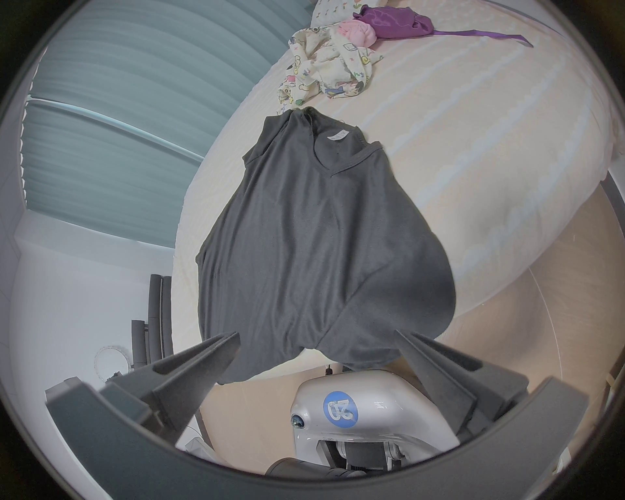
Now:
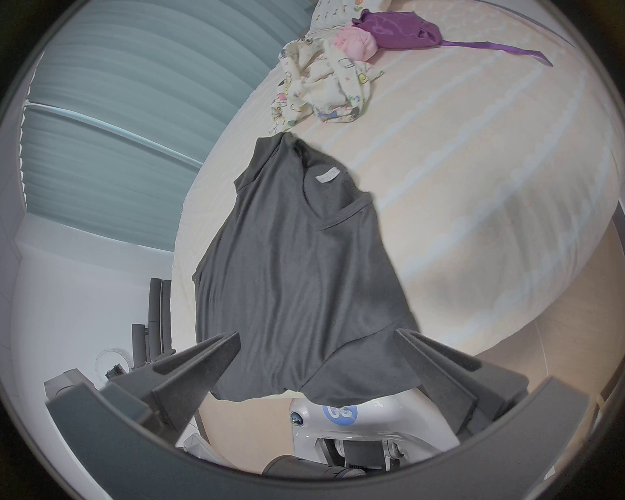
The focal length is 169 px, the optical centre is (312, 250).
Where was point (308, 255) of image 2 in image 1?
[323, 204]
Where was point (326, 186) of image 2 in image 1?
[337, 145]
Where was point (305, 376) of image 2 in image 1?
[324, 324]
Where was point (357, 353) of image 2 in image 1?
[382, 284]
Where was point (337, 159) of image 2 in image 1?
[346, 123]
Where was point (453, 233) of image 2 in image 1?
[457, 164]
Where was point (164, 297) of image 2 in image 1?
[165, 293]
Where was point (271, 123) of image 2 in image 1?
[279, 105]
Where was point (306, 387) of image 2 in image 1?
[326, 339]
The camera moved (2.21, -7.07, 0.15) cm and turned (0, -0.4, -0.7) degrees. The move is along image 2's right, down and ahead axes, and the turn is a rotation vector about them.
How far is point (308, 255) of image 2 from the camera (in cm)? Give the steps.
Match in image 1: (323, 204)
Lens distortion: small
With the camera's turn undone = (323, 204) rotated by (0, 0.4, 0.7) degrees = (325, 204)
Disparity in y = 204 - 255 = -51 px
Pixels from centre = 204 - 250 = -46 px
Depth = (focal length · move down - pixels from centre · move ahead) / disparity = (169 · (-7.07) - (-46) · 0.15) / (-51) = (-1194.83 - (-6.9)) / (-51) = -1187.93 / (-51) = 23.3 cm
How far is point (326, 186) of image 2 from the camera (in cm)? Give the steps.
Match in image 1: (337, 145)
Lens distortion: too large to triangulate
Depth by eye ≈ 23.3 cm
